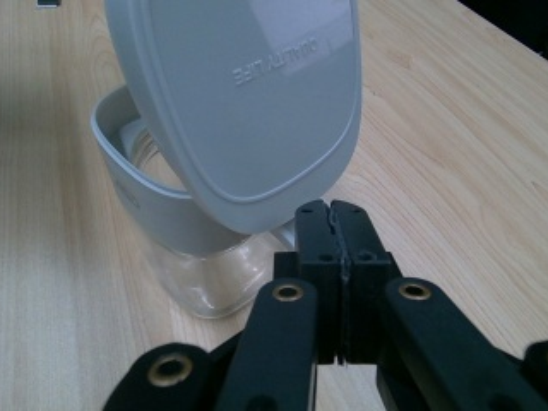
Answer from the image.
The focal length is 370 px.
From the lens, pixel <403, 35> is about 425 mm away.
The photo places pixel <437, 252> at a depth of 236 mm.
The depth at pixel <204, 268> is 215 mm.
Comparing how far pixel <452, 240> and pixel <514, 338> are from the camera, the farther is pixel <452, 240>.
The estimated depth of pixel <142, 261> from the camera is 222 mm.
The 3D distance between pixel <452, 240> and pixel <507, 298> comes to 47 mm.
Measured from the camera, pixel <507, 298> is 218 mm away.
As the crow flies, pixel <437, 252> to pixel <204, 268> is 148 mm.
